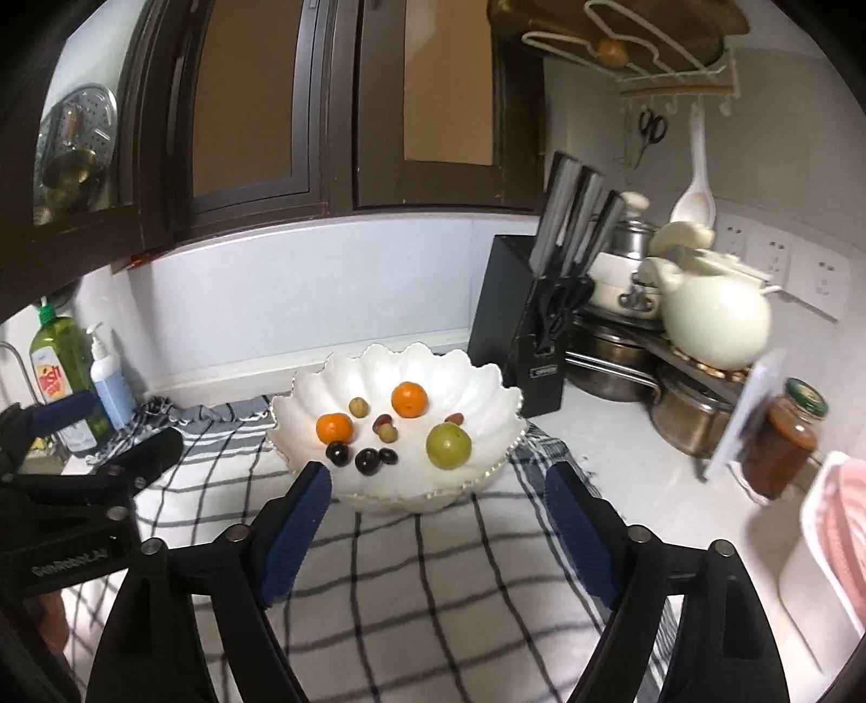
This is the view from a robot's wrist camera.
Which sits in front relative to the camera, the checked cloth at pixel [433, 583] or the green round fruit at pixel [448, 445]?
checked cloth
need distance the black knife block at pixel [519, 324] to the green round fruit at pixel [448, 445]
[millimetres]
163
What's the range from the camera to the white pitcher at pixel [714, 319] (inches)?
10.7
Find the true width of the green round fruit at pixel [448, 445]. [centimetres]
4.8
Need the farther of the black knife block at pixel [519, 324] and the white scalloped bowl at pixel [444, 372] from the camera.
white scalloped bowl
